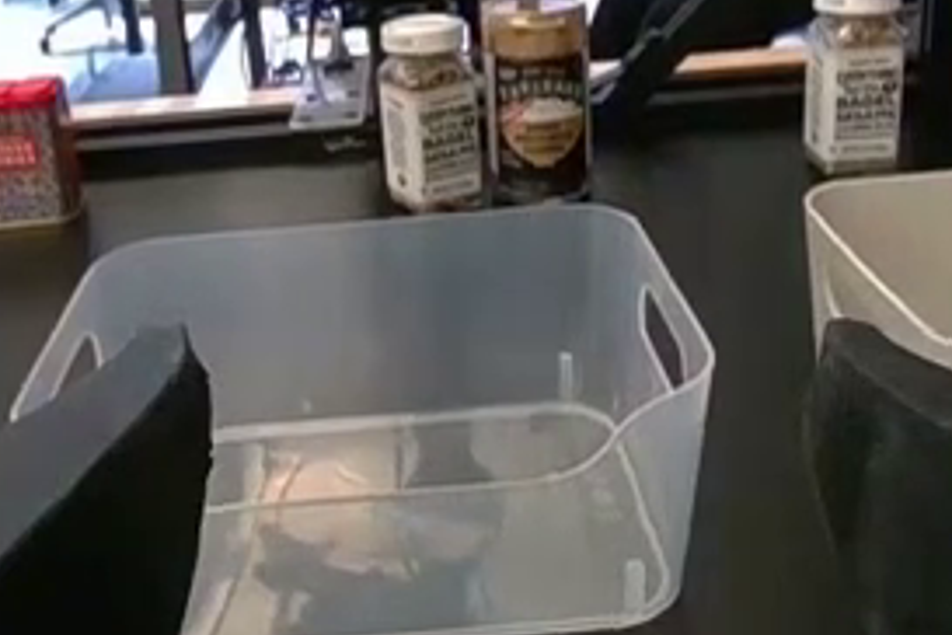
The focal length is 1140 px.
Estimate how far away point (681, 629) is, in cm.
34.1
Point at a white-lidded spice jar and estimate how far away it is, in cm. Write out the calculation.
Pixel: (852, 109)
Edges: (807, 75), (901, 75)
Size in the image = 901 - 807 = 94 px
Actual size ≈ 5.2 cm
Depth = focal length × actual size / size in the image = 1140 × 5.2 / 94 = 63.1 cm
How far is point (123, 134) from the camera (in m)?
0.80
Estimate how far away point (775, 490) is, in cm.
39.6
